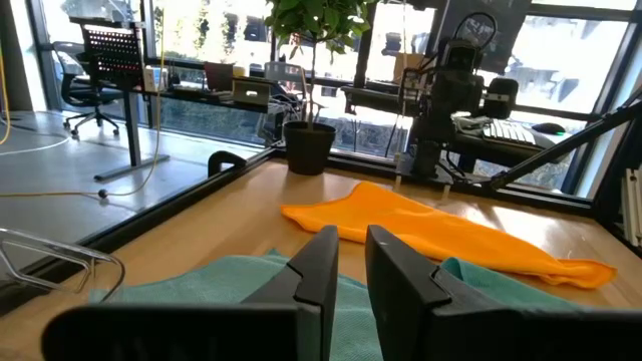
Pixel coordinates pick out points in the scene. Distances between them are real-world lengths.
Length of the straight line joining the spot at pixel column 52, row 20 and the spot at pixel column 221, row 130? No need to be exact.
241 cm
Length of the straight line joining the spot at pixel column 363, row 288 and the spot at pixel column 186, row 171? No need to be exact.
299 cm
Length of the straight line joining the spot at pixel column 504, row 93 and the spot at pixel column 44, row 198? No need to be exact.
282 cm
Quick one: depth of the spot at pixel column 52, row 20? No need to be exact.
383 cm
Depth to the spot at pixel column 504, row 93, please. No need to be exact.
53 cm
